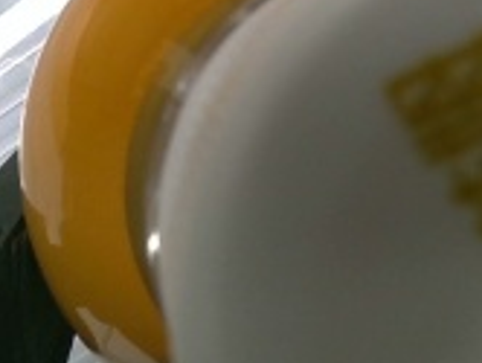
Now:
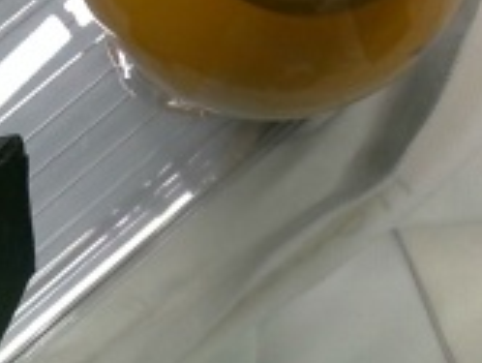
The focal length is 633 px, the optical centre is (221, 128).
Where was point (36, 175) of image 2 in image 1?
hidden
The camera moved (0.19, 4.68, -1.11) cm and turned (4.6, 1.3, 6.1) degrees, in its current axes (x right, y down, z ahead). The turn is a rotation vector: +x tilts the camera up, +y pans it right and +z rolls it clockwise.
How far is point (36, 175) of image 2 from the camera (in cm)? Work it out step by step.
Same point in image 1: hidden, so can't triangulate
Depth by eye ≈ 20.7 cm
